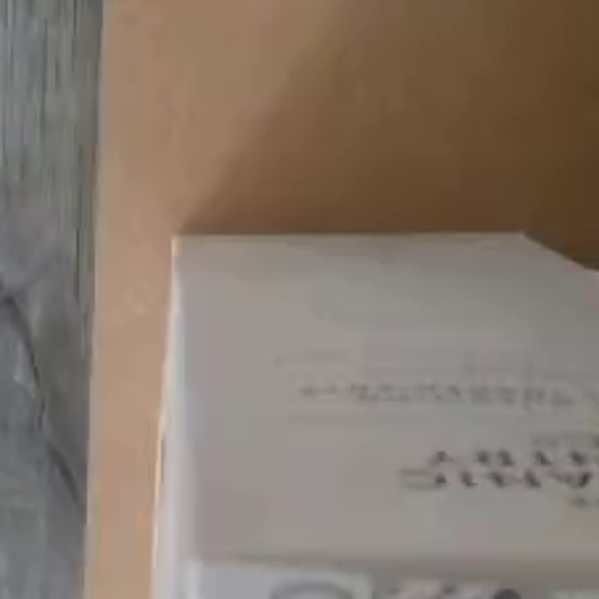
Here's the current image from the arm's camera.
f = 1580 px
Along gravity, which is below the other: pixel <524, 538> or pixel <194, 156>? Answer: It's pixel <194, 156>.
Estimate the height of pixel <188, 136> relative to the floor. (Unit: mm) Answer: Its height is 71 mm.
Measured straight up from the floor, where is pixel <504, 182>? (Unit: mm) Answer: It's 73 mm up.
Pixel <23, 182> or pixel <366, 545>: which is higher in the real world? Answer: Pixel <366, 545> is higher.
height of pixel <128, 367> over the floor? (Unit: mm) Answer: Its height is 71 mm.
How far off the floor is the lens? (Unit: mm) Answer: It's 364 mm up.
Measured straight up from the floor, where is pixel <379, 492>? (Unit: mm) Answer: It's 241 mm up.
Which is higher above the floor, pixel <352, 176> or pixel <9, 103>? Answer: Pixel <352, 176> is higher.
